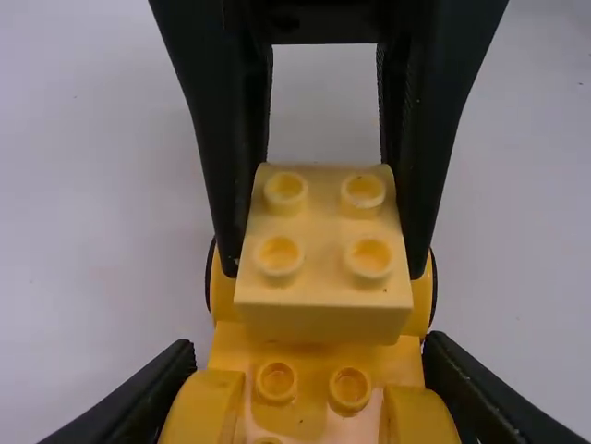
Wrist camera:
which is deeper pixel (463, 343) or pixel (376, 263)
Answer:
pixel (463, 343)
Estimate how far from the lens pixel (277, 404) is.
Answer:
0.078 metres
How far is it from pixel (68, 381) over to pixel (389, 174)?
Answer:
0.105 metres
What's the distance between pixel (376, 263) and pixel (18, 304)?
Answer:
0.116 metres
Could you tell me how far apart pixel (471, 105) and pixel (277, 404) really are?
Answer:
0.181 metres
does pixel (471, 105) sit further than 0.1 metres away from the lens
Answer:
yes
From where this photo was taken, how far away is pixel (389, 174)?
Answer:
0.087 metres
What distance is pixel (68, 381) from the camera at?
Answer:
0.101 metres
